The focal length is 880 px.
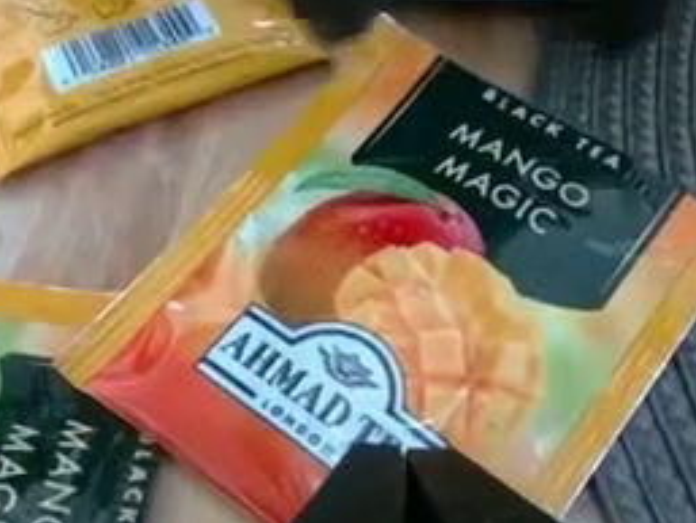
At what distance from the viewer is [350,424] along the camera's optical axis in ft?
0.35

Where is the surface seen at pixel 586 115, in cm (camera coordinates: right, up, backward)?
(3.5, 2.1, -13.4)

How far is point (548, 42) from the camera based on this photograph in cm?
14.4

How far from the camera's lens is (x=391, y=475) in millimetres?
92

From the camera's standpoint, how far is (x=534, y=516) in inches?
3.17

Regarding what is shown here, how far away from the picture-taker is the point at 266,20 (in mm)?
145

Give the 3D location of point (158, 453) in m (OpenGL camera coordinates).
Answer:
(-0.023, -0.024, -0.107)

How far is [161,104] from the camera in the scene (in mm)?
136

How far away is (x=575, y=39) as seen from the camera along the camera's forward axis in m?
0.14

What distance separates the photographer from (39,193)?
0.427 ft

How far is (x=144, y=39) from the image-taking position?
0.471 feet
